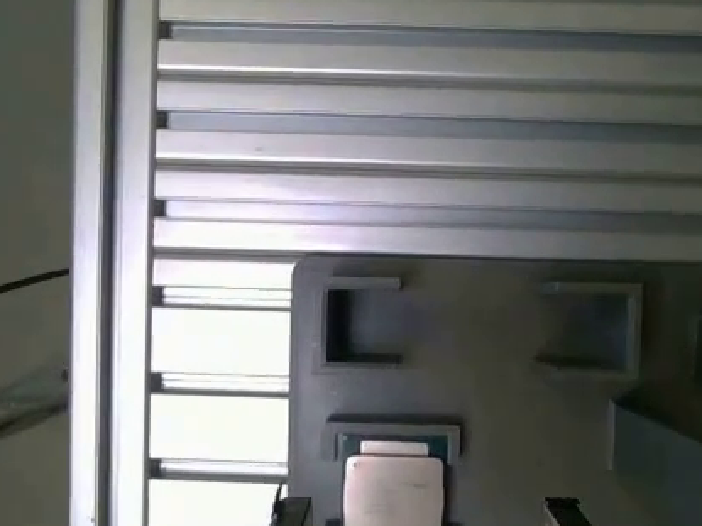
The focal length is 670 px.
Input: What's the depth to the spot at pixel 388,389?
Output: It's 29.2 cm away.
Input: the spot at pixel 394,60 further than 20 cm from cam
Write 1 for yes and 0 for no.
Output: 1
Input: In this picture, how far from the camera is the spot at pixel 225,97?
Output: I'd estimate 30.9 cm.
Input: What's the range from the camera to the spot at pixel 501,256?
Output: Around 29.8 cm.
